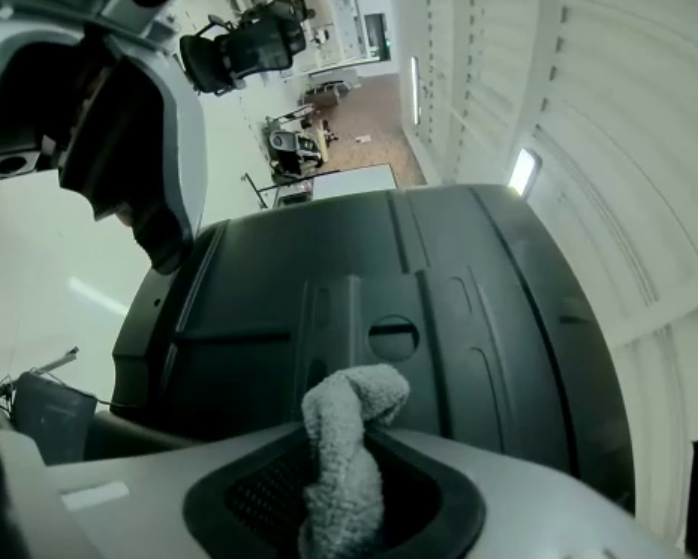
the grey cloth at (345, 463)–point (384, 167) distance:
282.9cm.
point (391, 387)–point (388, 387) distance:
0.2cm.
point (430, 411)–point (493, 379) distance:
4.0cm.
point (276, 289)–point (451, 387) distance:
23.9cm.
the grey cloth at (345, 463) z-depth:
6.3cm.
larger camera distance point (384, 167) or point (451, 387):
Point (384, 167).
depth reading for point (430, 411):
10.1cm.
